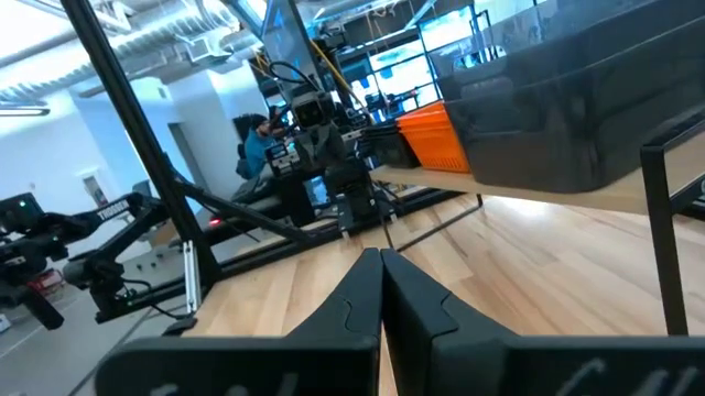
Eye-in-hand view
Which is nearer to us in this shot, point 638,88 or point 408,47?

point 638,88

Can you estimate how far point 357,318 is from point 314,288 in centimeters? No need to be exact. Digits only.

54

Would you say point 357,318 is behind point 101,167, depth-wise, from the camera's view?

nope

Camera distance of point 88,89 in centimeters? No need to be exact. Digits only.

415

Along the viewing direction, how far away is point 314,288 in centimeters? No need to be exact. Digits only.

58

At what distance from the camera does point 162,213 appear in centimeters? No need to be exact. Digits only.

92

